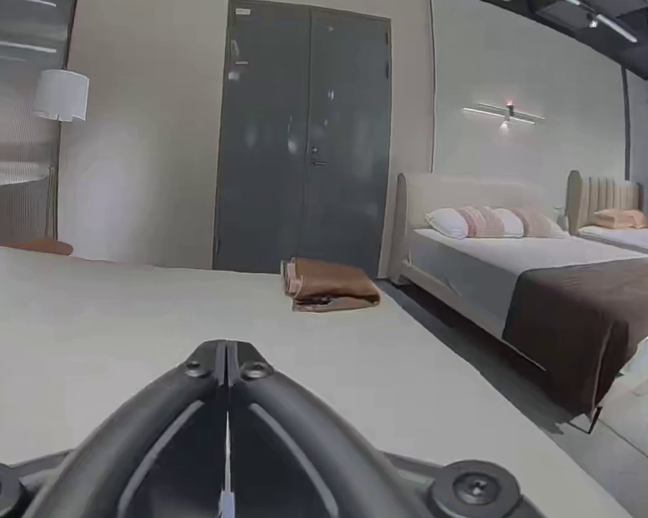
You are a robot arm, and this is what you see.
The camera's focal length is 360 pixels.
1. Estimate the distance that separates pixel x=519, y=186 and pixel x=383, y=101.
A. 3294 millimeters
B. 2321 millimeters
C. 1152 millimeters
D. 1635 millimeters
D.
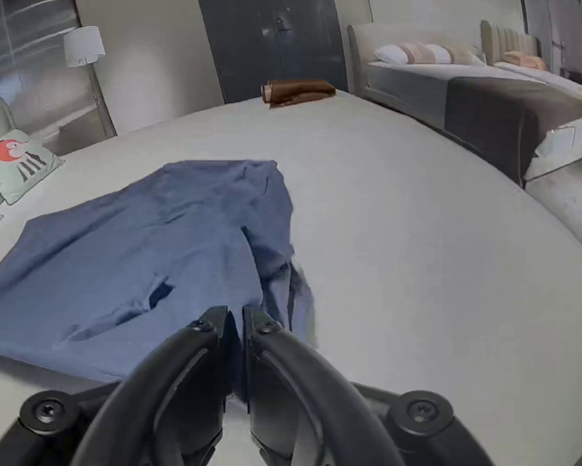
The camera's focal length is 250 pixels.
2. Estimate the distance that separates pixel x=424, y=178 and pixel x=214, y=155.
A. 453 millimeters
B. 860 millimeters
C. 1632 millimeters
A.
